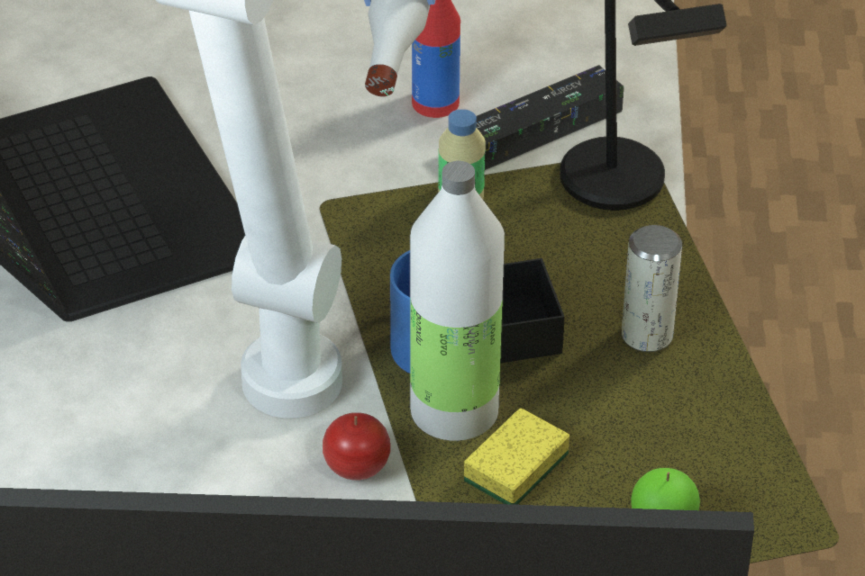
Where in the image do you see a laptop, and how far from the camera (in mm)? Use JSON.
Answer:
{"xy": [111, 202], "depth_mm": 2649}

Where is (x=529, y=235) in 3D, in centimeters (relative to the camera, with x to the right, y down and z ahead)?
(10.5, -5.7, 263.1)

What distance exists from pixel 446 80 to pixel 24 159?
478 mm

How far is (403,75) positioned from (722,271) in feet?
3.481

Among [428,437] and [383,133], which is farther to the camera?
[383,133]

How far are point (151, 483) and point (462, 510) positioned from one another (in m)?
0.475

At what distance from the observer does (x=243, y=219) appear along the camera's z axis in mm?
2254

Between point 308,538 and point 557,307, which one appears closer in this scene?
point 308,538

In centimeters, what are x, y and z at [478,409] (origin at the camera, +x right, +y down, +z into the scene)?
(4.5, 12.0, 238.7)

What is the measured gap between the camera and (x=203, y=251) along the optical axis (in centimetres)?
259.2

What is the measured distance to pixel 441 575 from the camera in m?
2.032

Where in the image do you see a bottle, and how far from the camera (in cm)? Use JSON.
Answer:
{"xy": [456, 310], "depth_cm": 228.6}

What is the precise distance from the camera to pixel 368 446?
7.645 ft

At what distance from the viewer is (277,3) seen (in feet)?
9.639

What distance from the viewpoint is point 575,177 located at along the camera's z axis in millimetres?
2674

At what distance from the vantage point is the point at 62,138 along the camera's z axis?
2728 millimetres

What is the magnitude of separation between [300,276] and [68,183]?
0.460 metres

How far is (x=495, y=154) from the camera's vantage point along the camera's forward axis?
106.47 inches

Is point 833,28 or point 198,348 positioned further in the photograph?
point 833,28
